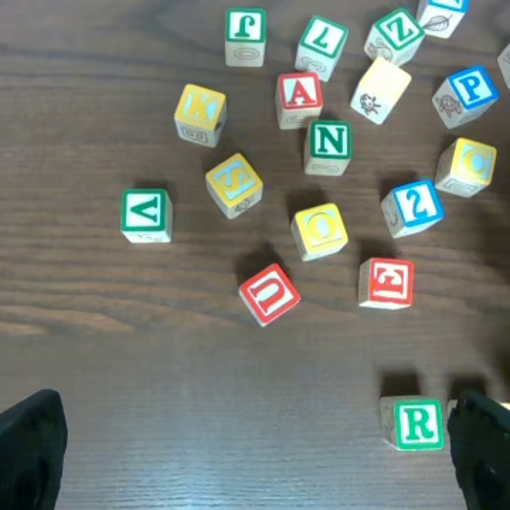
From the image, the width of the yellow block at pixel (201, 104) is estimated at 0.03m.
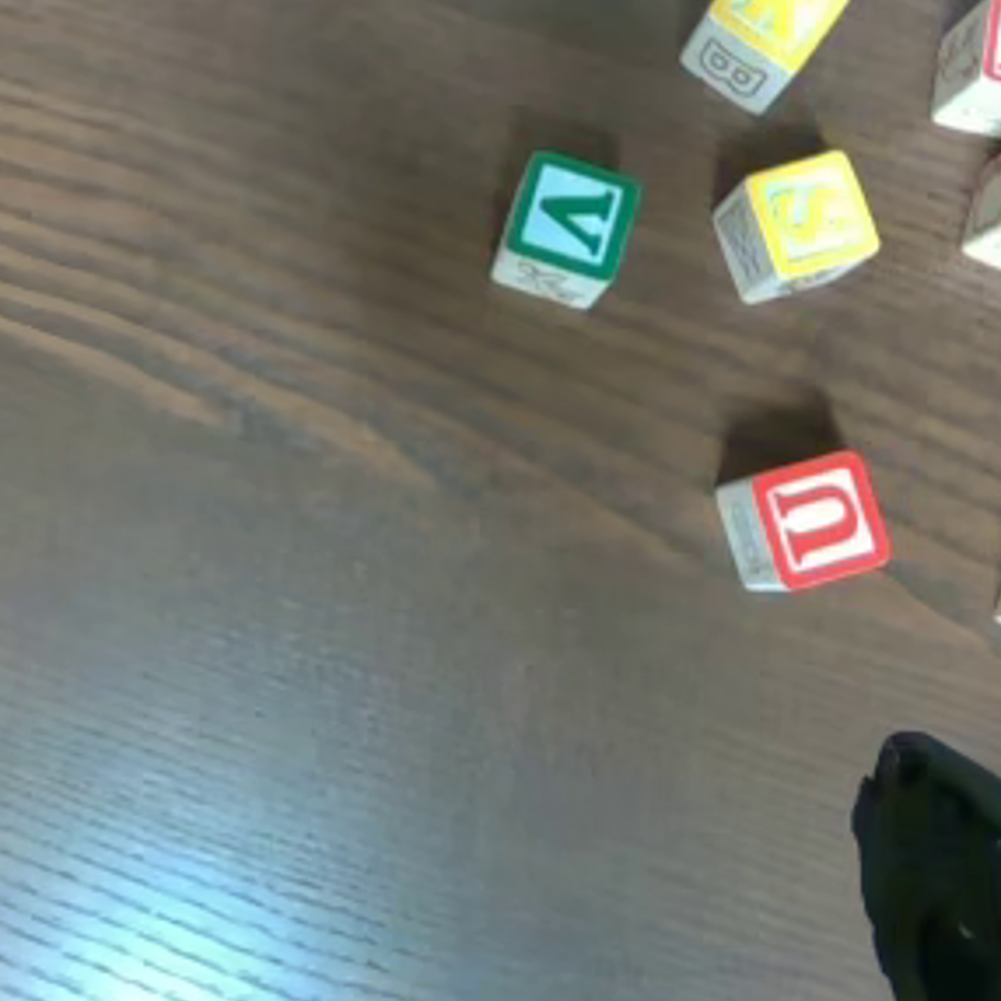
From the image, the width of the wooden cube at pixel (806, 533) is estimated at 0.04m.
